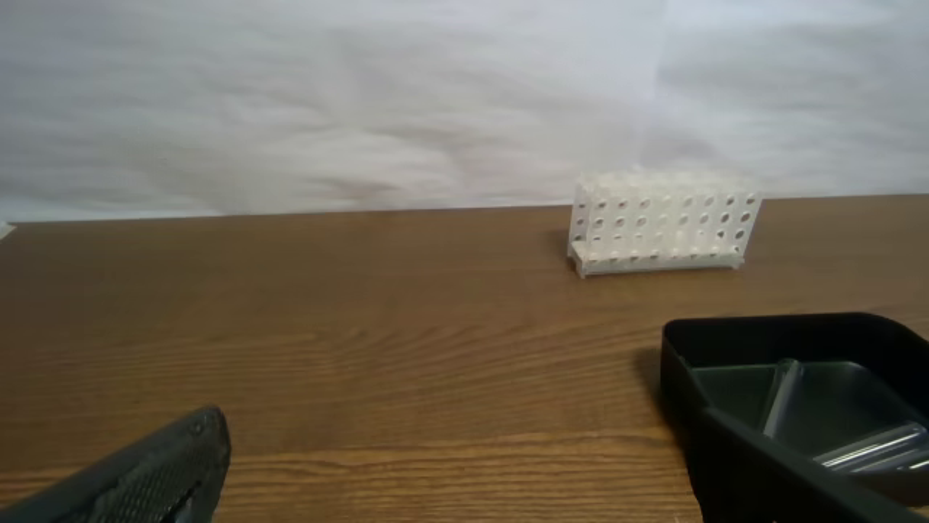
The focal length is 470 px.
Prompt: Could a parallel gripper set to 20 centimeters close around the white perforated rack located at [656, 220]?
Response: Yes

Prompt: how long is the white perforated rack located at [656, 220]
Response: 18 centimeters

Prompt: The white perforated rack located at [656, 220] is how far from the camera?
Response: 46 centimeters

